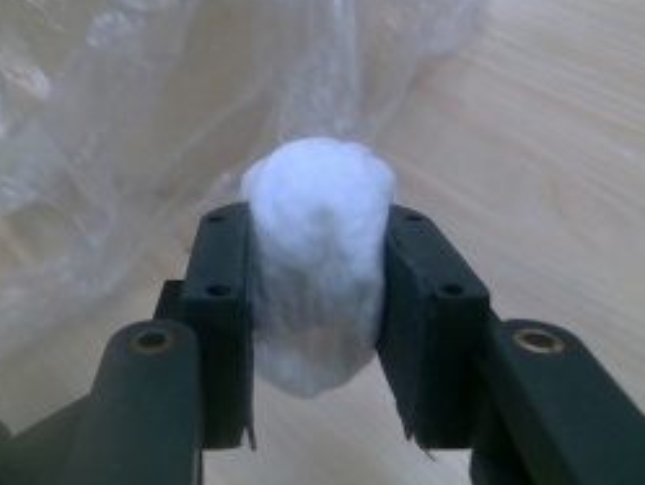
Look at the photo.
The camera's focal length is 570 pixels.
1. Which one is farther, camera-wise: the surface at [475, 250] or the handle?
Not in view.
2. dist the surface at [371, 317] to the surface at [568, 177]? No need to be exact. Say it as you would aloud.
Fifteen centimetres.
